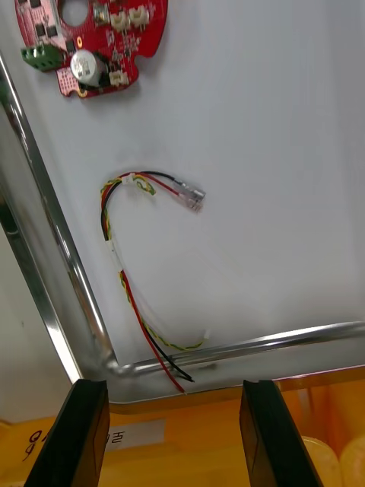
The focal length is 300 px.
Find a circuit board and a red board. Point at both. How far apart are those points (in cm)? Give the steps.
Circuit board: at (106, 51), depth: about 16.7 cm
Red board: at (122, 51), depth: about 16.5 cm
Offset in the image plane: about 0.9 cm
Depth offset = 16.7 - 16.5 = 0.2 cm
Distance = sqrt(offset in the image plane^2 + depth offset^2) = sqrt(0.9^2 + 0.2^2) = 0.9 cm
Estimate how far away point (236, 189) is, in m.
0.194
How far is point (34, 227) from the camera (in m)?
0.189
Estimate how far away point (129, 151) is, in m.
0.192
